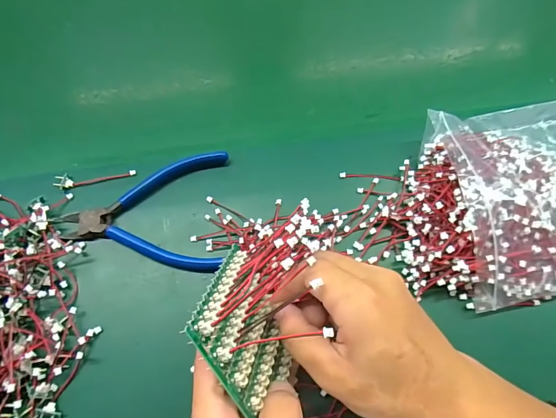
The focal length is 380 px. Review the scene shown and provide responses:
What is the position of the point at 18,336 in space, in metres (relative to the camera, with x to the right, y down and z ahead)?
(-0.186, 0.091, 0.274)

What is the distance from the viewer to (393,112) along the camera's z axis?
104.4cm

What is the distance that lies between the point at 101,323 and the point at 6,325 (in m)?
0.060

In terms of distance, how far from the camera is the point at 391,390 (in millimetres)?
195

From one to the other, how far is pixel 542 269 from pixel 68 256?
1.193 ft

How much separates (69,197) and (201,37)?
0.868 meters

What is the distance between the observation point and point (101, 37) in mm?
1156

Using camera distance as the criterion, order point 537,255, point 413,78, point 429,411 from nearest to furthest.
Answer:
point 429,411 < point 537,255 < point 413,78

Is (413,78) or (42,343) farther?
(413,78)

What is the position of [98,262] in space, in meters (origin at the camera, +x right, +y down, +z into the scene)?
(-0.147, 0.044, 0.313)

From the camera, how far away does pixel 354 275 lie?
217 mm

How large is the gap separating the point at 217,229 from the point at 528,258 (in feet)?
0.785

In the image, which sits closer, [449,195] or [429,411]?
[429,411]

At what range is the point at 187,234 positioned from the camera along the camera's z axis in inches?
12.44

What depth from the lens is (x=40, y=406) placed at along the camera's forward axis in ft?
0.850

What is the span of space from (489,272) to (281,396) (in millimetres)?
179

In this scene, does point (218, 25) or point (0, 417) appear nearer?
point (0, 417)

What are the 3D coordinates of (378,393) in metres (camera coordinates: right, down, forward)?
(0.052, 0.095, 0.197)

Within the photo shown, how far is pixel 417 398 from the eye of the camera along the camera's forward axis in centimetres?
19.6

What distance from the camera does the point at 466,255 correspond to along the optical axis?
0.926ft

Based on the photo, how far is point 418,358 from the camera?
0.647 ft

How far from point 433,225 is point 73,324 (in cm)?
28.6

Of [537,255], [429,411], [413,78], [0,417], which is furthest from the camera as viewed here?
[413,78]
